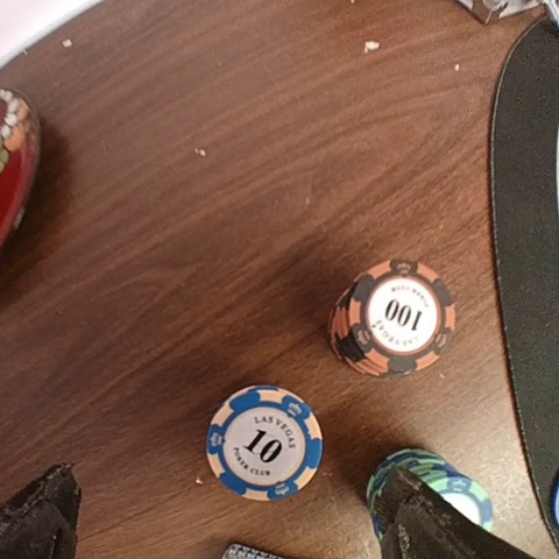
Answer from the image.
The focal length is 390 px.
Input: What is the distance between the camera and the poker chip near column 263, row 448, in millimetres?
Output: 126 mm.
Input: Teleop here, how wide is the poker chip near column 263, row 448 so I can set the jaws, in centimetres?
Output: 4 cm.
